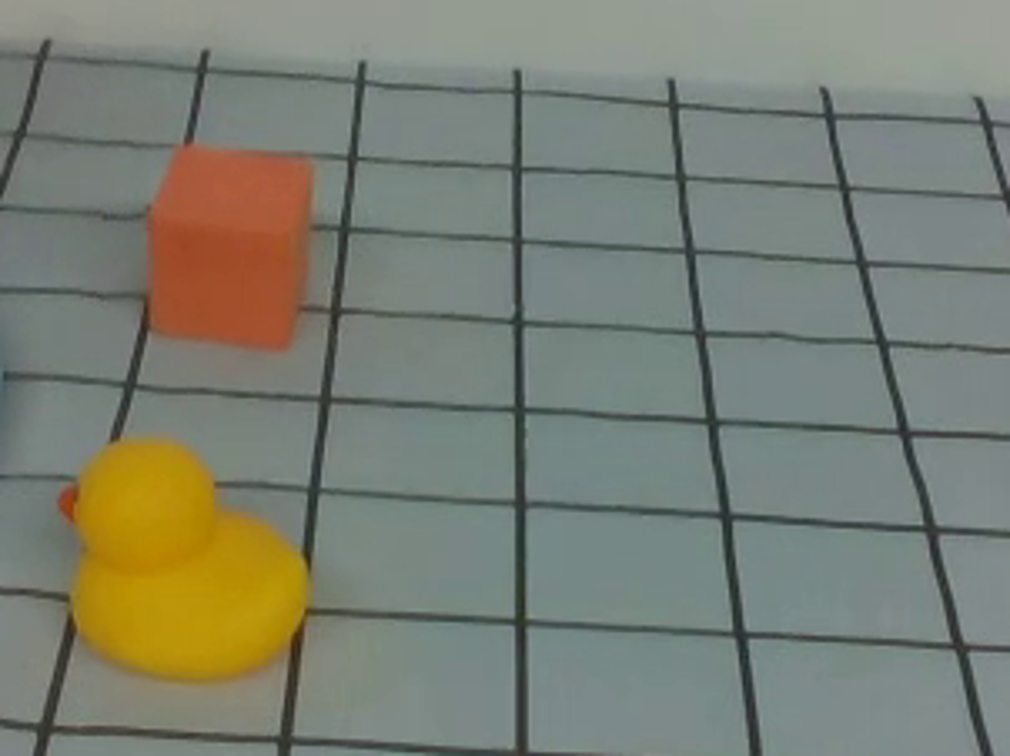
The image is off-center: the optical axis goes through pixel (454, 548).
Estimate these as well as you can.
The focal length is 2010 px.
Tell me the coordinates of the duck in the camera's frame of reference, where the axes are x right, y down, z forward, in inches. (-2.0, 0.3, 15.1)
